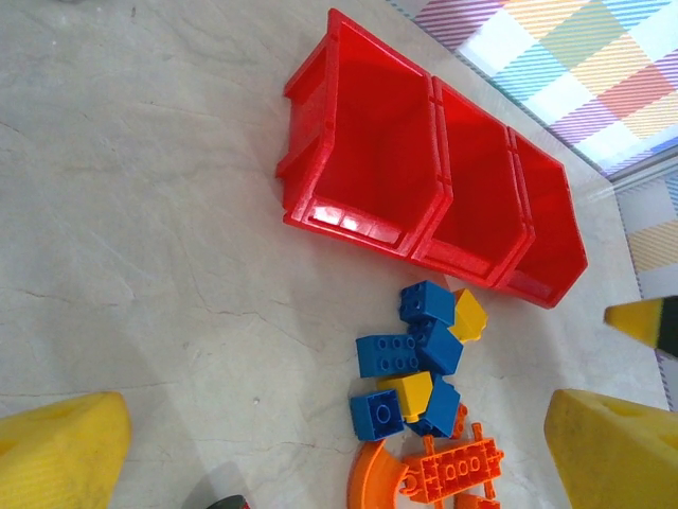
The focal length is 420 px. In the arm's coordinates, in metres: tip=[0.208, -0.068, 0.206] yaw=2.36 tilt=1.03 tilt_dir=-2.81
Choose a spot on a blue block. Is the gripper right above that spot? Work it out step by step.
Blue block: pixel (375, 413)
Spot straight below the gripper: (135, 433)
Offset right in the picture ≈ 0.160 m
Offset up in the picture ≈ 0.015 m
Picture right, in the arm's axes = (cos(yaw), sin(yaw)) = (cos(2.36), sin(2.36)) = (-0.710, 0.704)
Picture up, in the arm's axes = (-sin(yaw), cos(yaw)) = (-0.704, -0.710)
Move = offset right × picture right + offset up × picture up = 0.160 × (-0.710, 0.704) + 0.015 × (-0.704, -0.710) = (-0.124, 0.102) m
Goal = tip + move = (0.208, -0.068) + (-0.124, 0.102) = (0.084, 0.034) m
Length of the move = √((-0.124)² + 0.102²) = 0.161 m
Lined up (within 0.02 m)? 0.161 ≥ 0.02, so no
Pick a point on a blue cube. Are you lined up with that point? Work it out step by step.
Blue cube: pixel (439, 349)
Spot straight below the gripper: (135, 433)
Offset right in the picture ≈ 0.225 m
Offset up in the picture ≈ 0.067 m
Picture right, in the arm's axes = (cos(yaw), sin(yaw)) = (cos(2.36), sin(2.36)) = (-0.710, 0.704)
Picture up, in the arm's axes = (-sin(yaw), cos(yaw)) = (-0.704, -0.710)
Move = offset right × picture right + offset up × picture up = 0.225 × (-0.710, 0.704) + 0.067 × (-0.704, -0.710) = (-0.207, 0.111) m
Goal = tip + move = (0.208, -0.068) + (-0.207, 0.111) = (0.001, 0.043) m
Length of the move = √((-0.207)² + 0.111²) = 0.235 m
Lined up (within 0.02 m)? 0.235 ≥ 0.02, so no
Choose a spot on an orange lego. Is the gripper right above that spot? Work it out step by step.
Orange lego: pixel (439, 476)
Spot straight below the gripper: (135, 433)
Offset right in the picture ≈ 0.225 m
Offset up in the picture ≈ -0.031 m
Picture right, in the arm's axes = (cos(yaw), sin(yaw)) = (cos(2.36), sin(2.36)) = (-0.710, 0.704)
Picture up, in the arm's axes = (-sin(yaw), cos(yaw)) = (-0.704, -0.710)
Move = offset right × picture right + offset up × picture up = 0.225 × (-0.710, 0.704) + (-0.031) × (-0.704, -0.710) = (-0.138, 0.180) m
Goal = tip + move = (0.208, -0.068) + (-0.138, 0.180) = (0.070, 0.112) m
Length of the move = √((-0.138)² + 0.180²) = 0.227 m
Lined up (within 0.02 m)? 0.227 ≥ 0.02, so no
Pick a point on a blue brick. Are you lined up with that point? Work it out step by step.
Blue brick: pixel (425, 299)
Spot straight below the gripper: (135, 433)
Offset right in the picture ≈ 0.212 m
Offset up in the picture ≈ 0.109 m
Picture right, in the arm's axes = (cos(yaw), sin(yaw)) = (cos(2.36), sin(2.36)) = (-0.710, 0.704)
Picture up, in the arm's axes = (-sin(yaw), cos(yaw)) = (-0.704, -0.710)
Move = offset right × picture right + offset up × picture up = 0.212 × (-0.710, 0.704) + 0.109 × (-0.704, -0.710) = (-0.227, 0.072) m
Goal = tip + move = (0.208, -0.068) + (-0.227, 0.072) = (-0.019, 0.004) m
Length of the move = √((-0.227)² + 0.072²) = 0.238 m
Lined up (within 0.02 m)? 0.238 ≥ 0.02, so no
